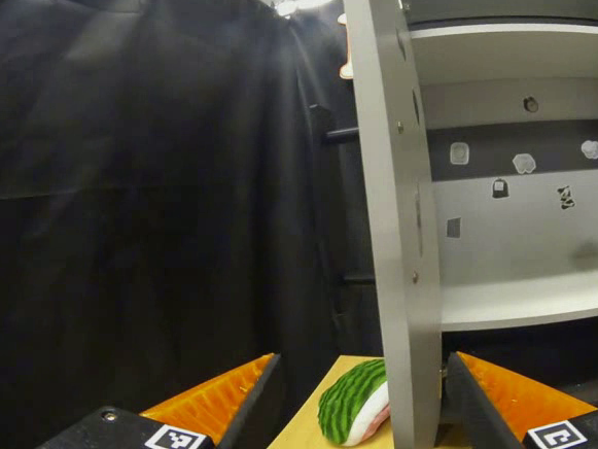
- What's the camera depth reading for the surface at (160, 106)? Use millimeters.
- Roughly 543 mm from the viewpoint.
- What's the distance from my viewpoint to the surface at (262, 343)? Use millimeters.
- The surface at (262, 343) sits about 794 mm away.
- Work out how far the surface at (593, 199) is from the camera's viewpoint. Use millimeters.
- I'd estimate 395 mm.
